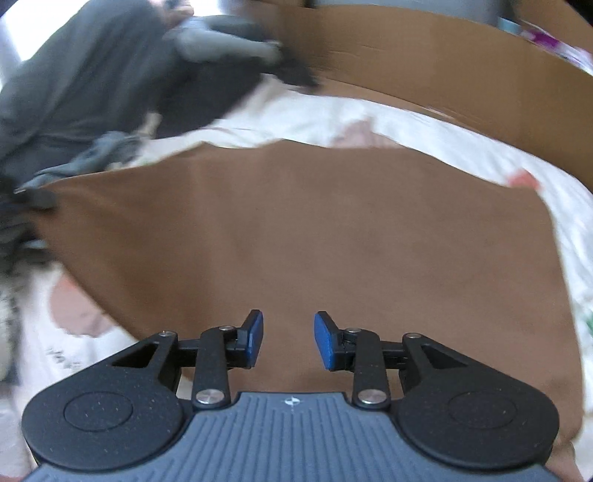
Could you work out the distance between the surface at <418, 267> and the surface at <468, 297>, in centimetres? Digits only. 5.8
Could you work out the distance between the surface at <297, 240> and the surface at <341, 96>, in centimetres? Digits only. 46.2
Could you work out the distance between the surface at <385, 109> and the surface at <184, 136>, in centimetres? Digits only. 39.3
between the surface at <385, 109> and the surface at <297, 240> which is further from camera surface at <385, 109>
How far back from the lens is the surface at <341, 96>, in centimetres? Digits only. 56.2
Which is nearest the camera out of the surface at <468, 297> and the surface at <403, 144>? surface at <468, 297>
What's the distance from my viewpoint to the surface at <184, 136>, in centimetres? Digits only. 48.9
